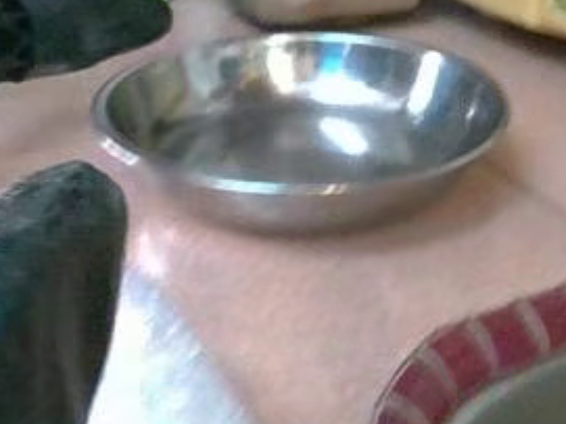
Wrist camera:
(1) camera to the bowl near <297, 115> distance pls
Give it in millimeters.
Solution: Estimated at 371 mm.
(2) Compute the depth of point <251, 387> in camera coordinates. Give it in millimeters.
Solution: 230 mm or so.
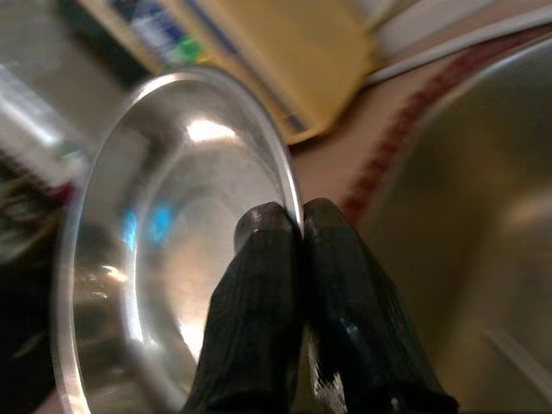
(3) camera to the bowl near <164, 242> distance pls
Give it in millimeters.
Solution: Estimated at 182 mm.
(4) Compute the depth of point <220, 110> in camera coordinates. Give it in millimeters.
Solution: 136 mm or so.
